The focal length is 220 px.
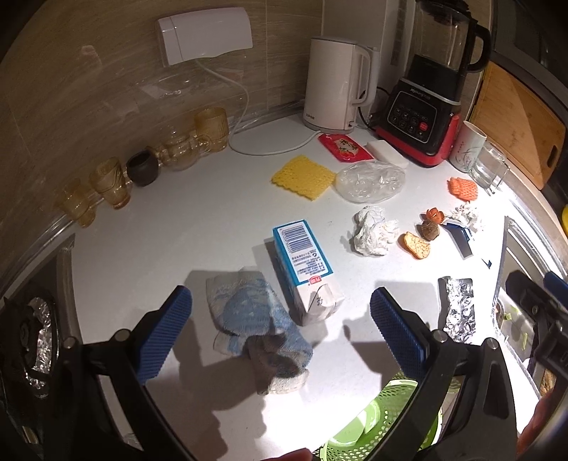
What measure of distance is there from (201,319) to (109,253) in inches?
8.53

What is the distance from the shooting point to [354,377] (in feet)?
0.653

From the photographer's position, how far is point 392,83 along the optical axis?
1.572 feet

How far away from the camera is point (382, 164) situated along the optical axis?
385mm

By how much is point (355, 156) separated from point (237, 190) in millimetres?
269

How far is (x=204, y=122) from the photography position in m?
0.401

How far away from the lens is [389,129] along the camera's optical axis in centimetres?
46.7

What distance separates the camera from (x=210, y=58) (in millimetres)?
341

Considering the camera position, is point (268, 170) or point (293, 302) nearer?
point (293, 302)

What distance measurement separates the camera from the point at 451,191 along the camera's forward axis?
0.399 metres

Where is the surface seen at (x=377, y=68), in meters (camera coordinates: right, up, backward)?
(0.207, 0.349, -0.338)

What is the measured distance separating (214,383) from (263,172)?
1.176ft

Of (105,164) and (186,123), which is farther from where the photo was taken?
(186,123)

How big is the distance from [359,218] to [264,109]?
0.419m

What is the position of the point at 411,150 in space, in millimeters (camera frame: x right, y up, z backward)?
(320, 198, -442)

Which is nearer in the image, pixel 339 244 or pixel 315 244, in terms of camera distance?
pixel 315 244

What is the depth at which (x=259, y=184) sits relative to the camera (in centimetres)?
38.8
